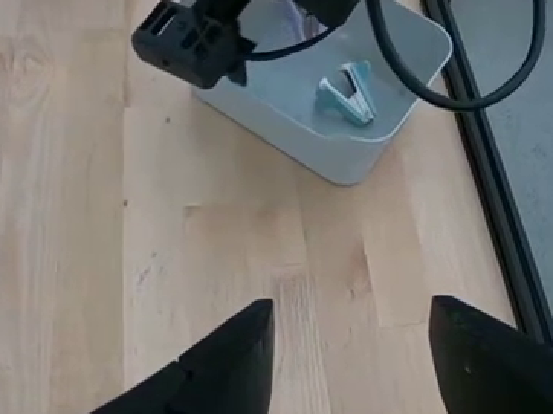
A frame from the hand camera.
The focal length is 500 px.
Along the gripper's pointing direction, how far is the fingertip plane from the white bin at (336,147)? 10.8 in
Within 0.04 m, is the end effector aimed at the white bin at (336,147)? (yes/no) yes
